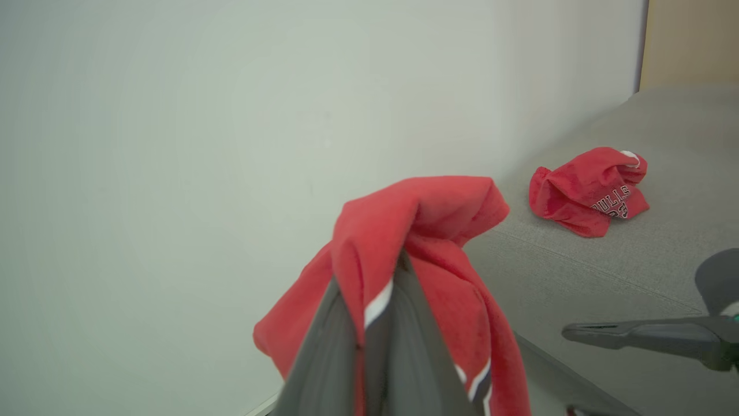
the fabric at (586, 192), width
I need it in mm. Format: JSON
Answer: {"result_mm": 185}
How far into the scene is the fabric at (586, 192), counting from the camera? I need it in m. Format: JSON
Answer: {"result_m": 0.420}
